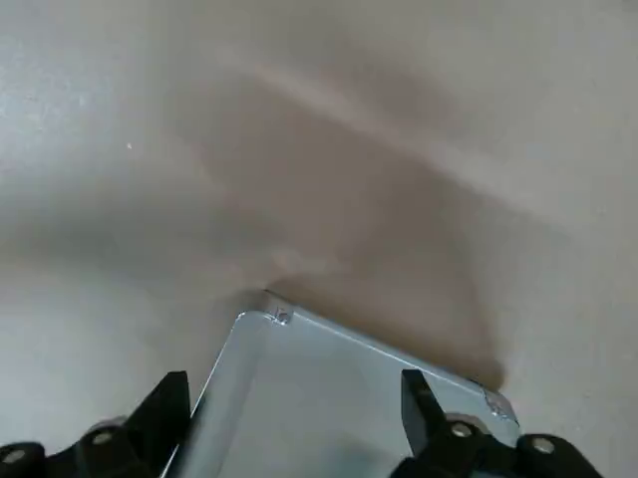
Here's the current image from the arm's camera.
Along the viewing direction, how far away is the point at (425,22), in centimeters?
13.6
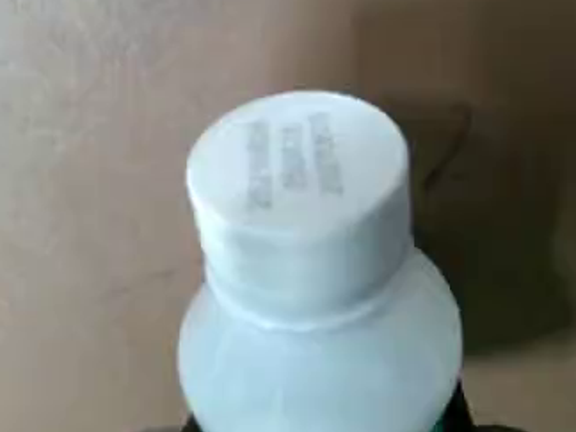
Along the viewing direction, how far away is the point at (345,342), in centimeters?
9.4
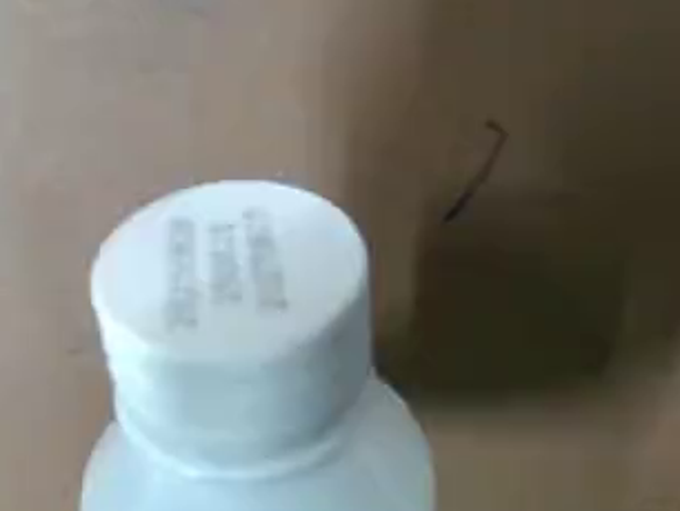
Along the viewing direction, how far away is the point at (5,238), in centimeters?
15.4
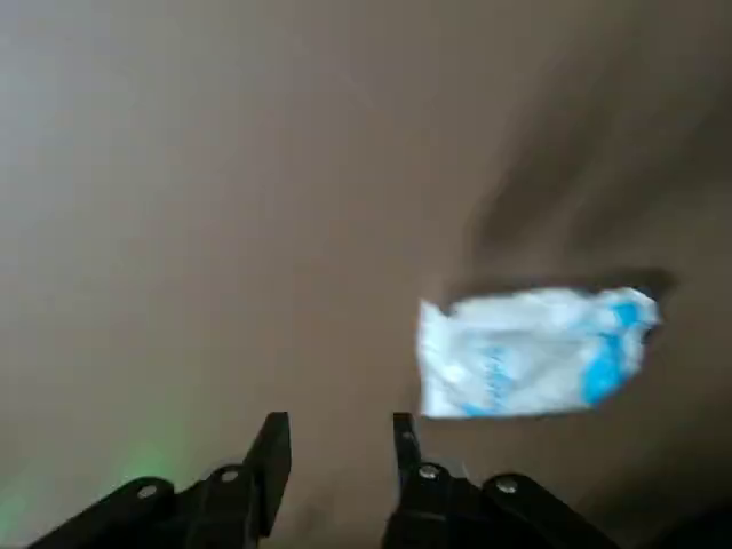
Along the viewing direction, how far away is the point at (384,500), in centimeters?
38.1
